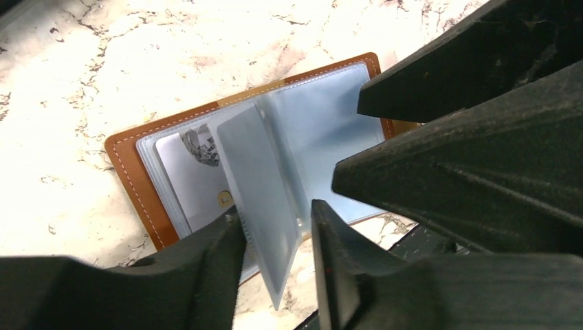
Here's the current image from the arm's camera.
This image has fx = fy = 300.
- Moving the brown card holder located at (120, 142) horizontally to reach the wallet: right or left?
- right
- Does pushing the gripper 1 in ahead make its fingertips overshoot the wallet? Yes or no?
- yes
